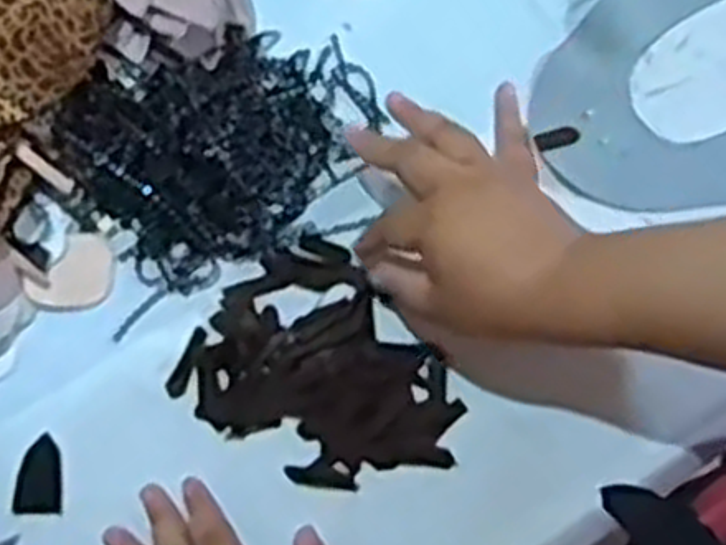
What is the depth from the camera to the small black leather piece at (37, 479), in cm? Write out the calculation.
Edge pixels: (44, 433), (44, 516)
Real size across the view ≈ 4.6 cm
Size in pixels = 516 − 433 = 83 px
Focal length ≈ 1190 px
Distance = focal length × real size / size in pixels = 1190 × 4.6 / 83 = 66.0 cm
